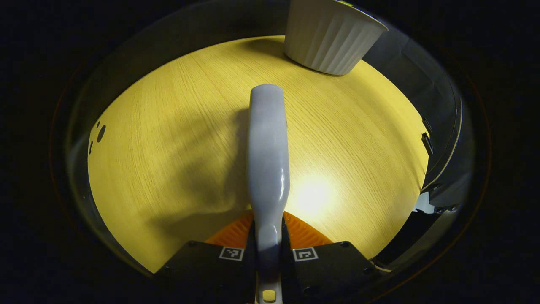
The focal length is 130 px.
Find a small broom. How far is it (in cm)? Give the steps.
Location: (268, 160)
Opposite edges: (250, 194), (288, 193)
Span in pixels = √((288 − 250)² + (194 − 193)²) = 38 px
True span ≈ 3.2 cm
Depth = focal length × true span / span in pixels = 130 × 3.2 / 38 = 10.9 cm
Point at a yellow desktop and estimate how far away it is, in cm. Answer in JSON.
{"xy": [168, 126], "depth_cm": 17.6}
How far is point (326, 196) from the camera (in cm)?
17.4
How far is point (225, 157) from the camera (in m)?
0.174
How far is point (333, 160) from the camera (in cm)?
19.2
